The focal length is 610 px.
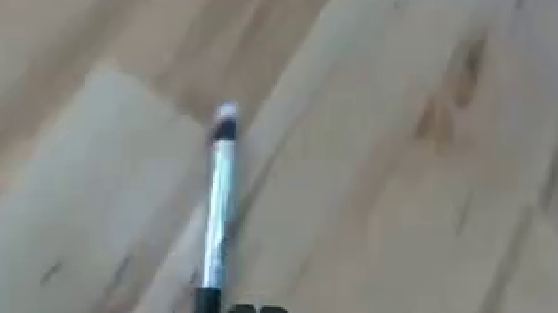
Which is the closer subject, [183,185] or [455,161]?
[183,185]

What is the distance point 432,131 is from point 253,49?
0.198ft

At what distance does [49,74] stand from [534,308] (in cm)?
15.5

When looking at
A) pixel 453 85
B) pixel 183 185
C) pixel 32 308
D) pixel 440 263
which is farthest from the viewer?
pixel 453 85

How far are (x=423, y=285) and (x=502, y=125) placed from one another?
2.44 inches

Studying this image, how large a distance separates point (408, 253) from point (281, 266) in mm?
39

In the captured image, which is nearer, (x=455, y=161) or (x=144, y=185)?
(x=144, y=185)

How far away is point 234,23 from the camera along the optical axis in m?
0.18

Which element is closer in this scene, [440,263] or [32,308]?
[32,308]

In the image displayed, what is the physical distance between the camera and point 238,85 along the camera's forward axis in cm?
17.4

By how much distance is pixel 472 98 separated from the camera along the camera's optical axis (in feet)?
0.67

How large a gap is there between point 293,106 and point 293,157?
15 millimetres

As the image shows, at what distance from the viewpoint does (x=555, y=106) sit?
216 millimetres

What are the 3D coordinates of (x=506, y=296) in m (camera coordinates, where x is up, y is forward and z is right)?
(-0.042, 0.186, 0.067)

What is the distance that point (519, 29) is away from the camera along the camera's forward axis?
0.724 ft

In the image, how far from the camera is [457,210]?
0.620 feet

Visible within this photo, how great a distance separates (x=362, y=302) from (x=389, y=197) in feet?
0.11

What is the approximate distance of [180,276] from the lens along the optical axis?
5.94 inches

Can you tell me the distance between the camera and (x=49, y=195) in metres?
0.14

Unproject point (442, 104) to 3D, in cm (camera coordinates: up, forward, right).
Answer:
(1.5, 19.9, 5.0)

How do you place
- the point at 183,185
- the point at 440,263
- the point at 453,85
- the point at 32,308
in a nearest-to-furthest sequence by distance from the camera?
the point at 32,308
the point at 183,185
the point at 440,263
the point at 453,85

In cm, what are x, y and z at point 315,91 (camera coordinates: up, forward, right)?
(1.8, 18.3, 1.0)

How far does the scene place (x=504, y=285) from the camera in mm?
187
